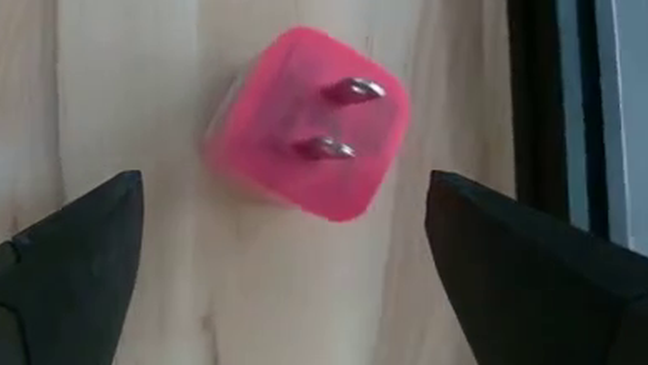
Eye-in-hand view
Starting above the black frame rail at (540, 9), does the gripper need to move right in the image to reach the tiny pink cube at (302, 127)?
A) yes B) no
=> B) no
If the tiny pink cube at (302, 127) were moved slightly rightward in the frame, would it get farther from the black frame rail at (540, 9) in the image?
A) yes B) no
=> B) no
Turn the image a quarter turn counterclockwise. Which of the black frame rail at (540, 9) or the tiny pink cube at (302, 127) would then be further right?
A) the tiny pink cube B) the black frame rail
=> A) the tiny pink cube
